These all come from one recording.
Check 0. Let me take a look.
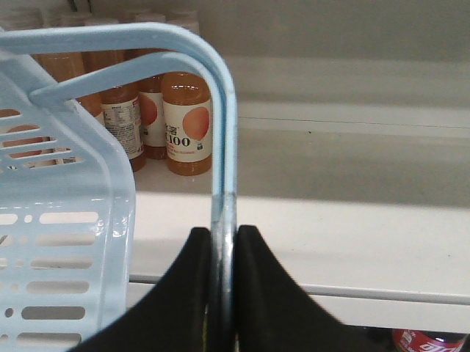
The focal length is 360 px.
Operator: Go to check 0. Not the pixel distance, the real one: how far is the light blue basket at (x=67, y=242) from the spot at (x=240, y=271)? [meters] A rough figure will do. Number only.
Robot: 0.17
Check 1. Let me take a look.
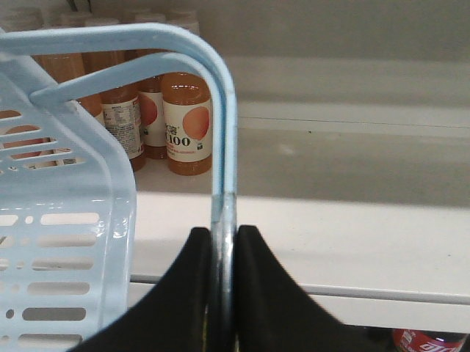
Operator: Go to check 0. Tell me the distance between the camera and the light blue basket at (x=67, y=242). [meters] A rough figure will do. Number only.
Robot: 0.24
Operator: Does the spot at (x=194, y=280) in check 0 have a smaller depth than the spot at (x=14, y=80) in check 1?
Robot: yes
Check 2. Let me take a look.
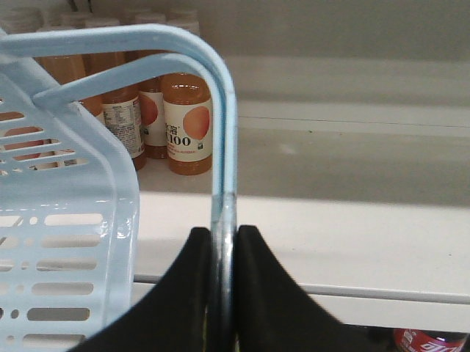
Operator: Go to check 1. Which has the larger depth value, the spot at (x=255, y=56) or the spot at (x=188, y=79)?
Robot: spot at (x=255, y=56)
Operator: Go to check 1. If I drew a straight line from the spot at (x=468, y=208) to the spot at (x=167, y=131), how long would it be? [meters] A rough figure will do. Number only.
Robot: 0.40
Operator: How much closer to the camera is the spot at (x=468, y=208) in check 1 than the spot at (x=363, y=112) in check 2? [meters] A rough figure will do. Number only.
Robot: 0.16
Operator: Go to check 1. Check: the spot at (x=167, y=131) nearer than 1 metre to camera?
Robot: yes
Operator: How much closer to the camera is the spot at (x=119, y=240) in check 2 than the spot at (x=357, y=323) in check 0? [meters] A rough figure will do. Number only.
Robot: 0.11
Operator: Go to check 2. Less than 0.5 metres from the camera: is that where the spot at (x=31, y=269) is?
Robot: yes
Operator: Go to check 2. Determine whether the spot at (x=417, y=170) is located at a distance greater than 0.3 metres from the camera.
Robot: yes
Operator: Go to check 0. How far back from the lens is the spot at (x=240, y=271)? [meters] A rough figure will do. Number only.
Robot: 0.10
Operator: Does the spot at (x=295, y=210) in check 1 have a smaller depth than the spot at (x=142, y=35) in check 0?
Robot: no
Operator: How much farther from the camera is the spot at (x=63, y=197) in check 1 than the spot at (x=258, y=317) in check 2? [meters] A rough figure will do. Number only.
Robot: 0.16
